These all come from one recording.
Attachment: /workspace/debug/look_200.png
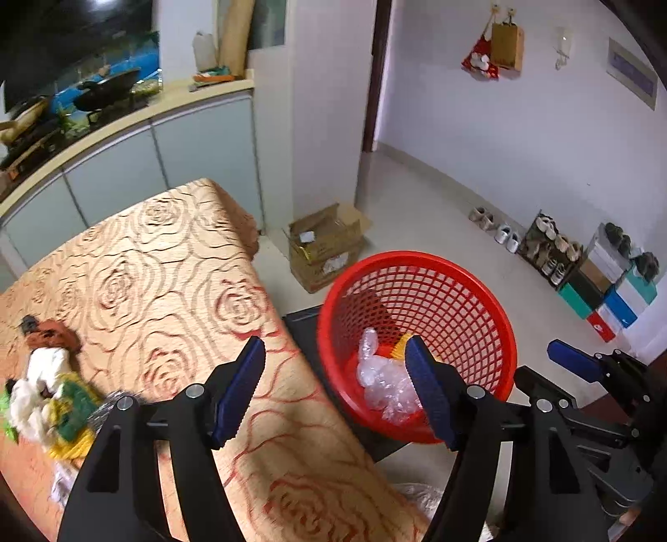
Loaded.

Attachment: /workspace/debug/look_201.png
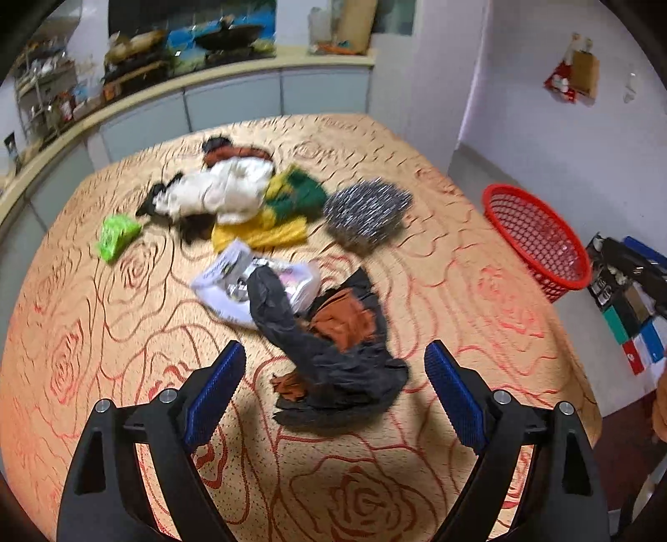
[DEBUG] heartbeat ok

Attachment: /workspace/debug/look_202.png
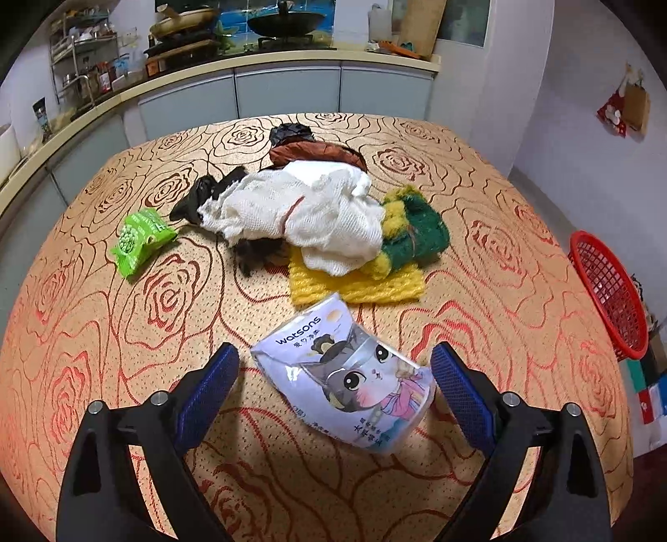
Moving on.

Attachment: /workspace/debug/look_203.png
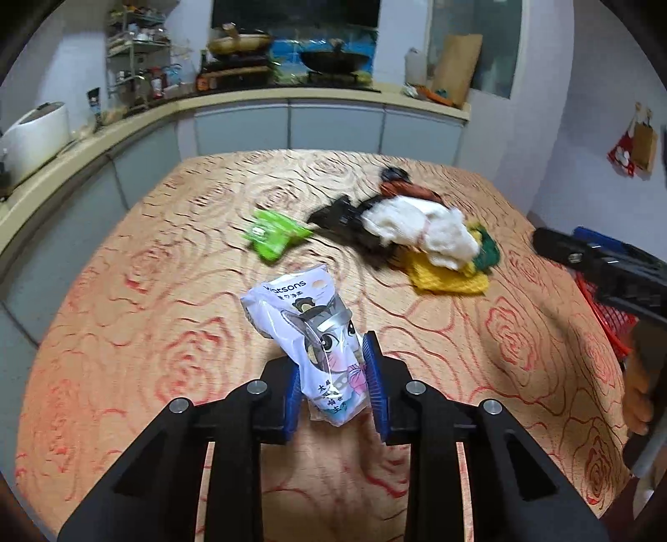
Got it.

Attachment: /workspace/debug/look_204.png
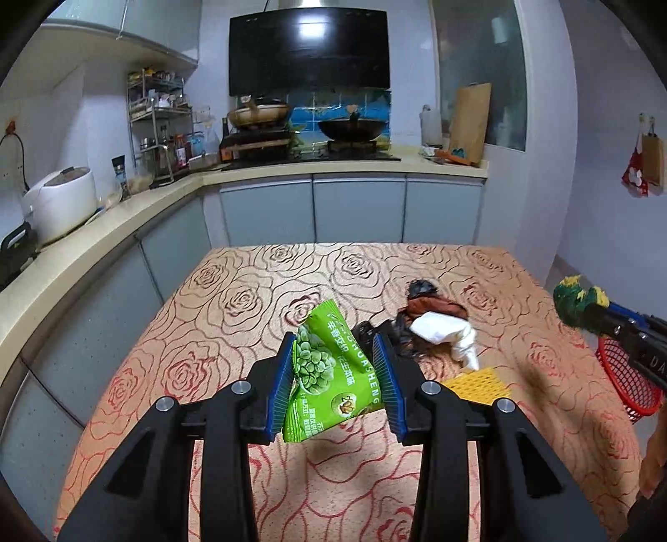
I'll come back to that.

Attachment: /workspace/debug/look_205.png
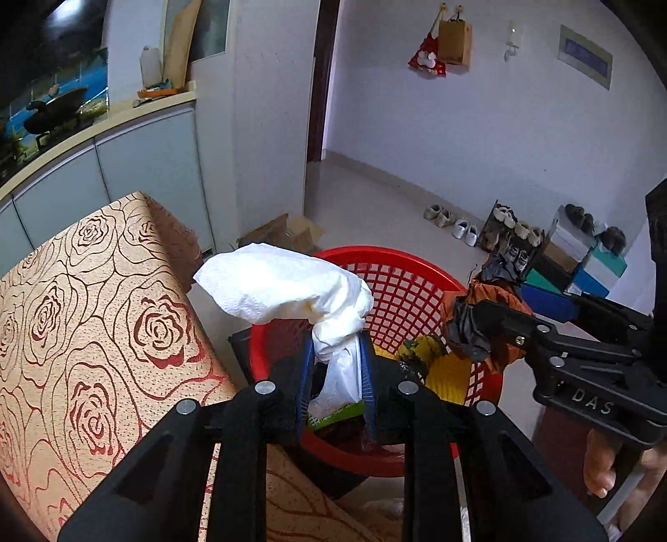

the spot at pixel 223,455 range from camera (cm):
4.8
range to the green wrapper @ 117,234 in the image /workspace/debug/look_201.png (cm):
19.1
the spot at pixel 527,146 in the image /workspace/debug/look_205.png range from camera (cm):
108.2
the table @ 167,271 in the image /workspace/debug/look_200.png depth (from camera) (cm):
23.9
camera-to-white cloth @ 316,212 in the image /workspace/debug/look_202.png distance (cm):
10.8
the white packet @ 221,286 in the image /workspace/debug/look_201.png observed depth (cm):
14.6
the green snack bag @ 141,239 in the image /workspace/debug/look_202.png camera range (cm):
15.2
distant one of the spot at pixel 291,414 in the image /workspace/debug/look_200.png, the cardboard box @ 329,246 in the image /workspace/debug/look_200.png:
cardboard box @ 329,246 in the image /workspace/debug/look_200.png
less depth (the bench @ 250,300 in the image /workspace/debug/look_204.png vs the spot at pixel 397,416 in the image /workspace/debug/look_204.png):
spot at pixel 397,416 in the image /workspace/debug/look_204.png
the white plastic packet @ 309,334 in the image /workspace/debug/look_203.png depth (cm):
9.8
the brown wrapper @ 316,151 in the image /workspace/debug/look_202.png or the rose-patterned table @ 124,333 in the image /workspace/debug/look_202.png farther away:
brown wrapper
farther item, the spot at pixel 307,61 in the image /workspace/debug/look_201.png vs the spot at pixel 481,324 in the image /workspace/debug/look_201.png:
spot at pixel 307,61 in the image /workspace/debug/look_201.png
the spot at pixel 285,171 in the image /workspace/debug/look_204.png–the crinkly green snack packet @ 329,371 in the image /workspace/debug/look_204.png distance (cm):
90.3
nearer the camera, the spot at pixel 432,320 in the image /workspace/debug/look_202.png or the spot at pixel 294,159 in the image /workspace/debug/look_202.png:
spot at pixel 432,320 in the image /workspace/debug/look_202.png
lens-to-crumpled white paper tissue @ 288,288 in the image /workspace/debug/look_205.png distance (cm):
9.8
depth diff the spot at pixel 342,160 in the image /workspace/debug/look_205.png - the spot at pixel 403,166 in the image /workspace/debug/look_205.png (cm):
30.6
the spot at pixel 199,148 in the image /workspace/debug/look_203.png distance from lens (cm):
81.3
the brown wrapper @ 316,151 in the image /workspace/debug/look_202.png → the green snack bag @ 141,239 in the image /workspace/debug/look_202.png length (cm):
15.1
